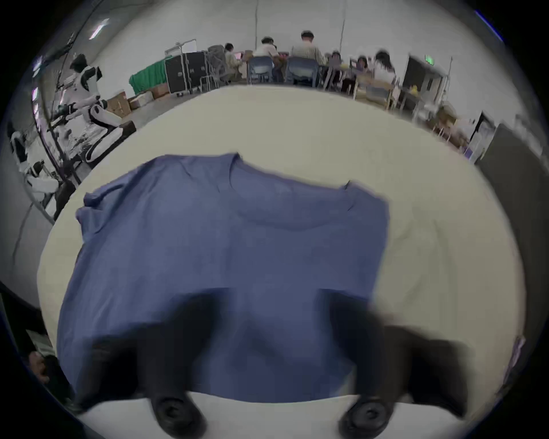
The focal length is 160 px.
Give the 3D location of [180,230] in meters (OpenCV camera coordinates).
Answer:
(-0.115, 0.013, 0.177)

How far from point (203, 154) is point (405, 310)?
388 millimetres

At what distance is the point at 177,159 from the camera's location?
255mm

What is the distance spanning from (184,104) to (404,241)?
3.214 feet

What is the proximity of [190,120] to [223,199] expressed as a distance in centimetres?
41.6

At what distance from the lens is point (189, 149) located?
0.291m

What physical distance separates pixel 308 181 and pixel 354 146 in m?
0.180

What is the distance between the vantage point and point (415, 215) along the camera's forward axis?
0.194 metres

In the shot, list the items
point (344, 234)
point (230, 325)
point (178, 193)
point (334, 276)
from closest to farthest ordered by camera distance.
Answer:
point (230, 325) → point (334, 276) → point (344, 234) → point (178, 193)

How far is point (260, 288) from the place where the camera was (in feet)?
0.447

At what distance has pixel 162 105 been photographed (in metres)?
2.909

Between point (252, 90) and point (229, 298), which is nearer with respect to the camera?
point (229, 298)

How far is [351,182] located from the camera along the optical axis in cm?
22.7

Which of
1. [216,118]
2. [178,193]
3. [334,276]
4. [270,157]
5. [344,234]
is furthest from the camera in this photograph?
[216,118]

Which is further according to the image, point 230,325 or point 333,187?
point 333,187

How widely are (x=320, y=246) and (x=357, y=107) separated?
74.7cm

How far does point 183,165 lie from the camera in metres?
0.243

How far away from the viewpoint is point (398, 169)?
267 mm

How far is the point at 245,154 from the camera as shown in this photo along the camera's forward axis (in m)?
0.271

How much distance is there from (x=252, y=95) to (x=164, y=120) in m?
0.391

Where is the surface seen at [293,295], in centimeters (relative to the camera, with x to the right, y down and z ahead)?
(1.5, 5.9, 11.8)

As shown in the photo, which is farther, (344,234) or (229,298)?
(344,234)

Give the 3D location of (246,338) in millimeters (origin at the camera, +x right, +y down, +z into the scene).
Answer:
(-20, 86, 96)
